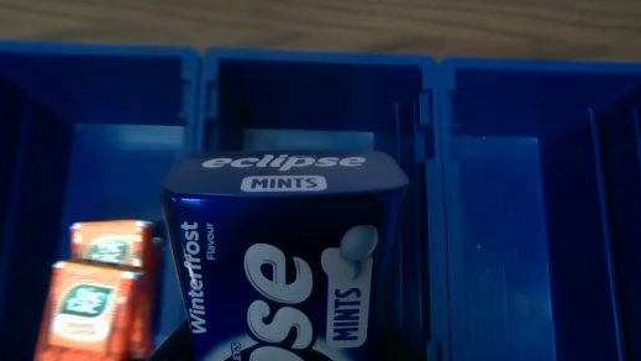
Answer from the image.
**Checking: how far is the dark blue mint tin at x=288, y=273 from point x=201, y=25, in centimetres? Roughly is fine. Leave out the unit.**
24

**hey which is further back, the dark blue mint tin at x=288, y=273 or point x=290, y=135**
point x=290, y=135

**depth from camera for point x=477, y=209
Measure in centimetres. Roughly is fine. Leave out the unit.**
25

